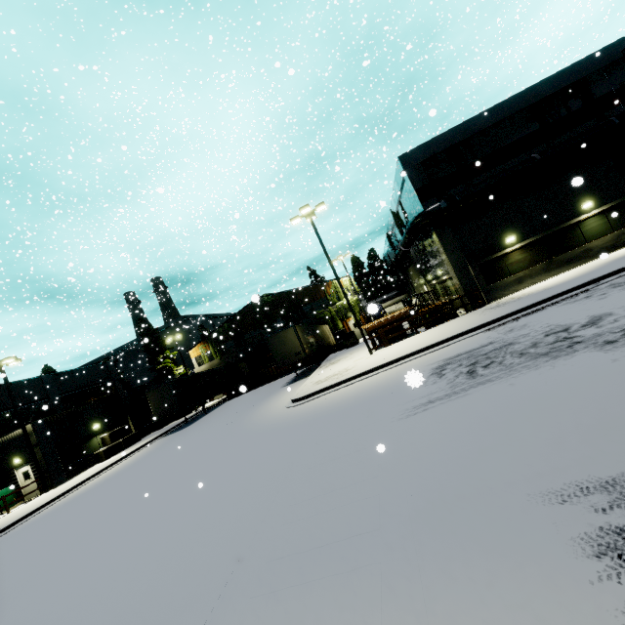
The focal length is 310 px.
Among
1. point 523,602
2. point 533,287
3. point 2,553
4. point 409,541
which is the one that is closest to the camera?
point 523,602

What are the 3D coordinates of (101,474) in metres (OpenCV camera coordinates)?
(-14.14, 10.81, 20.91)

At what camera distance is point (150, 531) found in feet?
25.9

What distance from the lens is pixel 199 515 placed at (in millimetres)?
7566

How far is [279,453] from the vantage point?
9461 millimetres

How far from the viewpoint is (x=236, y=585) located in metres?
4.55

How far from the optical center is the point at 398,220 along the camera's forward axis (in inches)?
1150

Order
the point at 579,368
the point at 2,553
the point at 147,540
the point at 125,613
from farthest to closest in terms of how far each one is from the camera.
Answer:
the point at 2,553, the point at 147,540, the point at 579,368, the point at 125,613

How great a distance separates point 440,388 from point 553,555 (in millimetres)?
6093

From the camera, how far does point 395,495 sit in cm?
500

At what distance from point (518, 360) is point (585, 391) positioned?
2.93m

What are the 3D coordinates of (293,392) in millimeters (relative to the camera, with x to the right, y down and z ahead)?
(-1218, 5090, 19984)

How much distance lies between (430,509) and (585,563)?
1793mm

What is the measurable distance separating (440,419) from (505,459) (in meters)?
2.28

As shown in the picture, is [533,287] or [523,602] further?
[533,287]

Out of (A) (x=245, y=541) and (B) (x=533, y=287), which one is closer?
(A) (x=245, y=541)

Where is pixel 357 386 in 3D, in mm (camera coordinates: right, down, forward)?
(1997, 3242, 13742)

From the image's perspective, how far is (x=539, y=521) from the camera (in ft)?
11.2

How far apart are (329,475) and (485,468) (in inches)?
126

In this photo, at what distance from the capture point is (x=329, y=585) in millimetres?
3820

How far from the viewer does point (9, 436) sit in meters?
23.3

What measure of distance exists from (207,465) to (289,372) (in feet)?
94.6

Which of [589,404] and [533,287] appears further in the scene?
[533,287]
